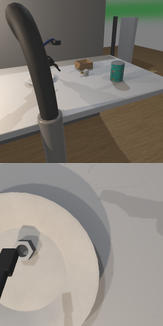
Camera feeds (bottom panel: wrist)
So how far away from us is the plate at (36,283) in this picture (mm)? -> About 221 mm
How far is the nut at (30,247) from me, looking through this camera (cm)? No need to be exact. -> About 20 cm
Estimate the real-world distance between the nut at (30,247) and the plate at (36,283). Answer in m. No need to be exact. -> About 0.04 m
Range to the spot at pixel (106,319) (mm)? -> About 224 mm
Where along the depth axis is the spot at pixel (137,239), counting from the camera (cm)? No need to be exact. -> About 21 cm
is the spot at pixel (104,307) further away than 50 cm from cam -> Nope
